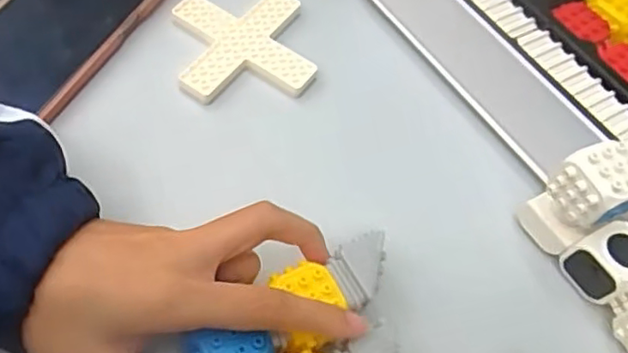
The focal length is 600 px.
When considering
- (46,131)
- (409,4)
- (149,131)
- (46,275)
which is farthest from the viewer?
(409,4)

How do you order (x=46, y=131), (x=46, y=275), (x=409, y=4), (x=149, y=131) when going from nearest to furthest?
(x=46, y=275) < (x=46, y=131) < (x=149, y=131) < (x=409, y=4)

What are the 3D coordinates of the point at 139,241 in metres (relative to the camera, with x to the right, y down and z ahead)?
(-0.077, 0.028, 0.253)

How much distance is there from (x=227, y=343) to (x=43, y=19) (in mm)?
234

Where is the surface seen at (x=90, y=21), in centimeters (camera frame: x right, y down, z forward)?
(-14.1, -9.7, 35.5)

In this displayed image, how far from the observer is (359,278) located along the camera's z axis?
293 mm

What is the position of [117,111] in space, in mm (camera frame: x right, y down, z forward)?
(-120, -39, 348)

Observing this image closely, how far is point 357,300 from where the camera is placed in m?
0.287

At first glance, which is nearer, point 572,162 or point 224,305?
point 224,305

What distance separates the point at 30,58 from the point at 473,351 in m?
0.303

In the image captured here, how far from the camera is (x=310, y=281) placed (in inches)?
11.00

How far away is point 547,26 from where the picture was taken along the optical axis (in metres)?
0.365

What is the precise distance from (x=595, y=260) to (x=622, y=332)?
0.036 metres

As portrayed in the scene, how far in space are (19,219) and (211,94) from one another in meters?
0.150

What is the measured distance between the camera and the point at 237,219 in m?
0.268

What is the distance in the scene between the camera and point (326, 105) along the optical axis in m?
0.377

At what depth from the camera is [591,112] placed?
13.27 inches

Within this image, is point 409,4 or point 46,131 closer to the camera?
point 46,131

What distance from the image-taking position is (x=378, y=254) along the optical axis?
0.987 ft

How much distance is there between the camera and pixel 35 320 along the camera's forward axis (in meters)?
0.234

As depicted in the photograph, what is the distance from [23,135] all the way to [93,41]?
10.7 centimetres

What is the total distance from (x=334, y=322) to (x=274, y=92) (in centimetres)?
16.3
